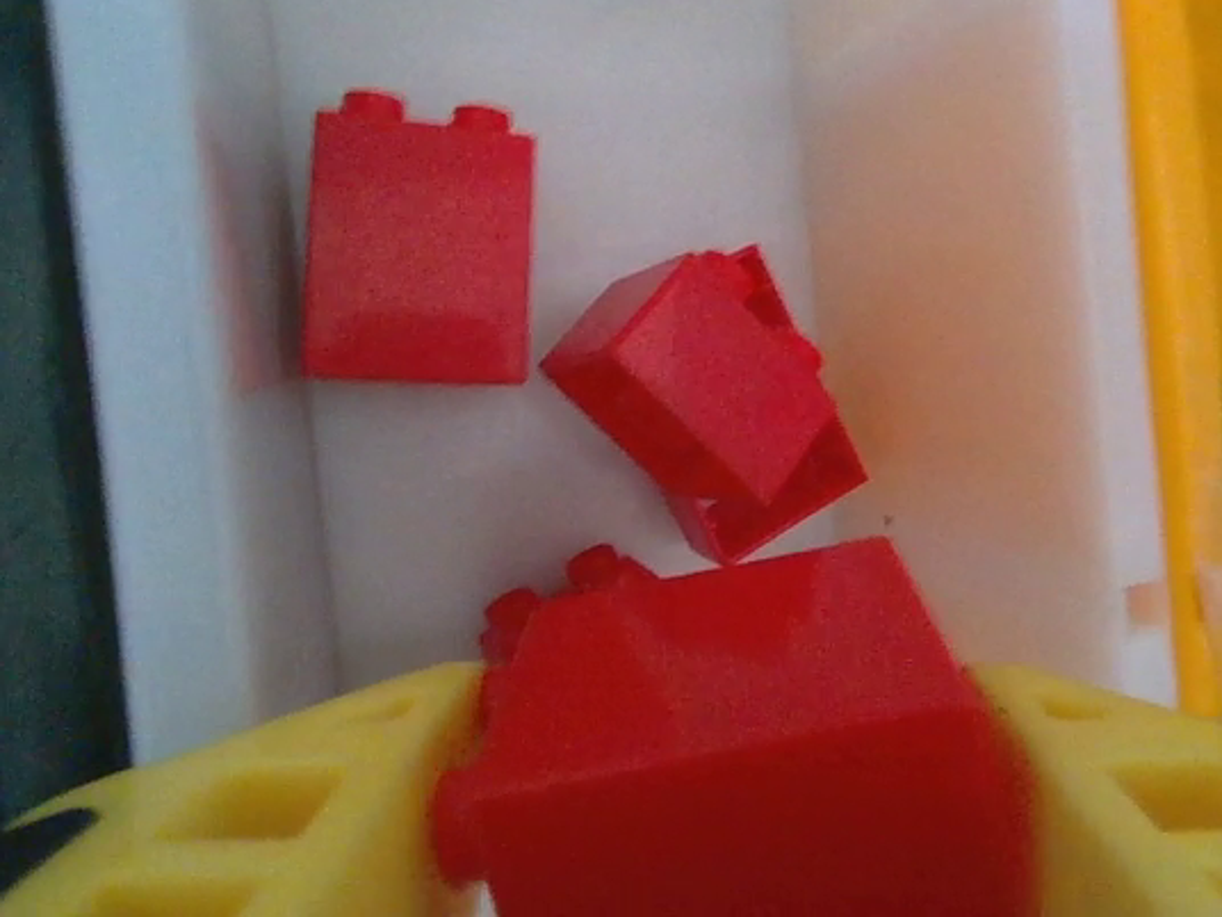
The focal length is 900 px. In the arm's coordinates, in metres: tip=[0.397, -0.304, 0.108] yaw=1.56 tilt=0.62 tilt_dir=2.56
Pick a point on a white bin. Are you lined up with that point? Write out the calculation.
White bin: pixel (913, 279)
Going straight down, the gripper lands at: (723, 711)
Offset right in the picture ≈ 0.051 m
Offset up in the picture ≈ 0.055 m
Picture right, in the arm's axes = (cos(yaw), sin(yaw)) = (cos(1.56), sin(1.56)) = (0.011, 1.000)
Picture up, in the arm's axes = (-sin(yaw), cos(yaw)) = (-1.000, 0.011)
Move = offset right * picture right + offset up * picture up = 0.051 * (0.011, 1.000) + 0.055 * (-1.000, 0.011) = (-0.054, 0.052) m
Goal = tip + move = (0.397, -0.304) + (-0.054, 0.052) = (0.343, -0.252) m
Length of the move = sqrt((-0.054)^2 + 0.052^2) = 0.075 m
Lined up (within 0.02 m)? 0.075 >= 0.02, so no
